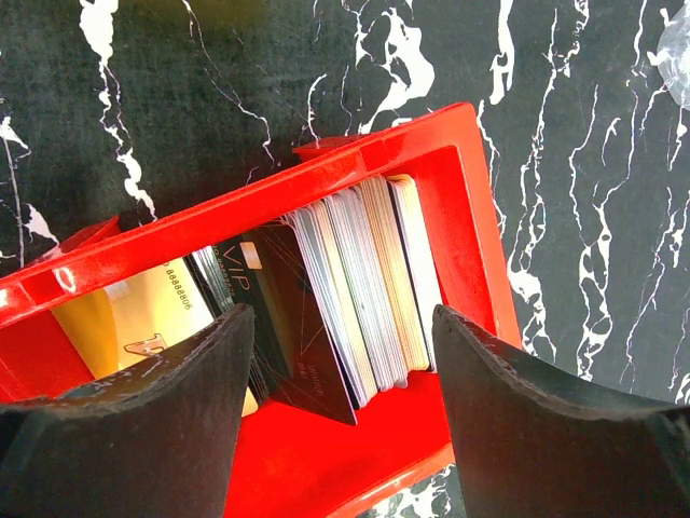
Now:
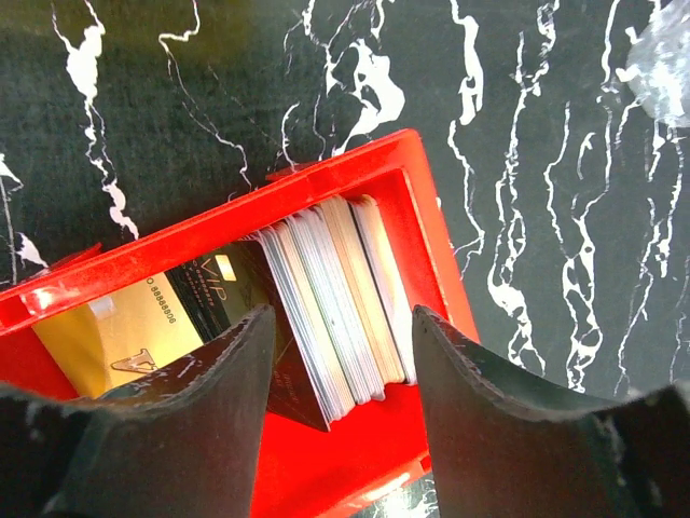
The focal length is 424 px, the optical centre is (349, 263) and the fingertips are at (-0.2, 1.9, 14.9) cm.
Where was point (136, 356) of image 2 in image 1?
[150, 340]
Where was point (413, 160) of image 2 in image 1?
[467, 136]
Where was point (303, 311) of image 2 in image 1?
[334, 298]
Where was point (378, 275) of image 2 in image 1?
[413, 261]
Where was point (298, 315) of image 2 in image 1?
[328, 303]
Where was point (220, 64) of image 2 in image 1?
[245, 27]
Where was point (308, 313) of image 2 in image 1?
[340, 300]
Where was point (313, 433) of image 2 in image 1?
[336, 425]
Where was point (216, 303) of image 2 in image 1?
[237, 293]
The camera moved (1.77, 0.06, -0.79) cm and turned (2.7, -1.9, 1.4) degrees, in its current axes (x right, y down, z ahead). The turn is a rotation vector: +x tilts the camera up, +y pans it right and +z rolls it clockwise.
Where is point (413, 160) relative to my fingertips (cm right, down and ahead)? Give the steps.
Same point in image 1: (467, 136)
Lens distortion: small
Corrected for the turn = (467, 136) rotated by (-2.7, 1.9, -1.4) degrees = (478, 153)
Disparity in x = 478 - 413 = 65 px
Pixels from centre = 478 - 349 = 129 px
Depth = (focal length * move right - pixels from centre * move ahead) / disparity = (424 * 1.77 - 129 * (-0.79)) / 65 = (750.48 - (-101.91)) / 65 = 852.39 / 65 = 13.1 cm
Right of the camera = (x - centre x) * depth / focal length = (413 - 349) * 13.1 / 424 = 2.0 cm
Down from the camera = (y - centre y) * depth / focal length = (160 - 263) * 13.1 / 424 = -3.2 cm
From the fingertips = (right, down, depth) - fingertips = (2.0, -3.2, 13.1) - (-0.2, 1.9, 14.9) = (2.2, -5.1, -1.8) cm
Would closing now pinch that exact spot? no
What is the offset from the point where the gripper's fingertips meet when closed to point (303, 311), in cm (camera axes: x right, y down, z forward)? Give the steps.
Same point in image 1: (334, 298)
Lens distortion: small
Corrected for the turn = (334, 298) rotated by (-2.7, 1.9, -1.4) degrees = (349, 318)
Disparity in x = 349 - 303 = 46 px
Pixels from centre = 349 - 349 = 0 px
Depth = (focal length * move right - pixels from centre * move ahead) / disparity = (424 * 1.77 - 0 * (-0.79)) / 46 = (750.48 - 0) / 46 = 750.48 / 46 = 16.3 cm
Right of the camera = (x - centre x) * depth / focal length = (303 - 349) * 16.3 / 424 = -1.8 cm
Down from the camera = (y - centre y) * depth / focal length = (311 - 263) * 16.3 / 424 = 1.8 cm
From the fingertips = (right, down, depth) - fingertips = (-1.8, 1.8, 16.3) - (-0.2, 1.9, 14.9) = (-1.6, -0.1, 1.4) cm
Would closing now pinch that exact spot? maybe
